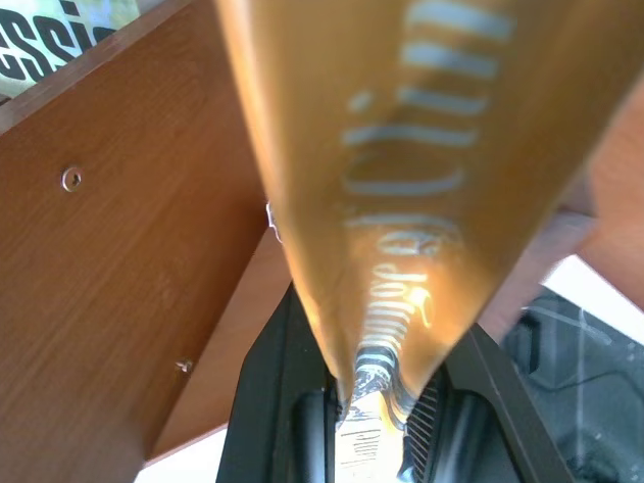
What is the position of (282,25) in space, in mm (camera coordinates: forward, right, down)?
(79, -8, -43)

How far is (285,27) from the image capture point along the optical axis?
79 mm

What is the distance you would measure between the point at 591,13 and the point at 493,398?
79 millimetres

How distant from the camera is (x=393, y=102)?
0.079m

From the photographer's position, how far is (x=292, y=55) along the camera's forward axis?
79 millimetres

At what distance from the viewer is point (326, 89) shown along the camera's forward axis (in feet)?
0.258

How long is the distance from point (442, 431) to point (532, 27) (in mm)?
77

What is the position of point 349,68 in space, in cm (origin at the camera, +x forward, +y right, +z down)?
(7.9, 0.5, -3.4)

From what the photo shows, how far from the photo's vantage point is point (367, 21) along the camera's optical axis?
79 millimetres

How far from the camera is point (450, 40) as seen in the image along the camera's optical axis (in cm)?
7.8

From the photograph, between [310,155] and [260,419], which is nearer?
[260,419]

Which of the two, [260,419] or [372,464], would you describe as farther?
[372,464]

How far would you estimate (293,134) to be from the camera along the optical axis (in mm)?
80

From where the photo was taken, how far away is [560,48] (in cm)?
7.7

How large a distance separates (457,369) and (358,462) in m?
0.037

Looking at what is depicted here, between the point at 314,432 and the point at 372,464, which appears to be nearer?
the point at 314,432

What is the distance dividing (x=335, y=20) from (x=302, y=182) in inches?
1.29

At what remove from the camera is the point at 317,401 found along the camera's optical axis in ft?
0.203

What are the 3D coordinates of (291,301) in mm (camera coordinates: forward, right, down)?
(76, -6, 11)
